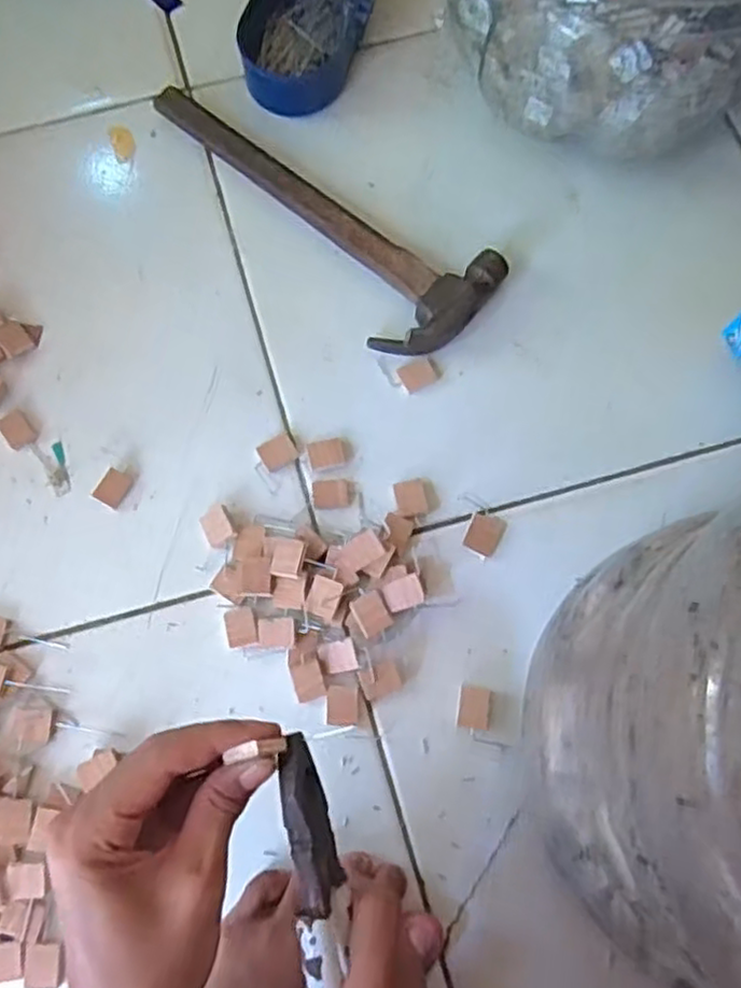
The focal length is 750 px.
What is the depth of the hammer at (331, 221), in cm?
55.5
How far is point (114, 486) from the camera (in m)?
0.497
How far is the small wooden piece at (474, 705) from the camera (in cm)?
46.0
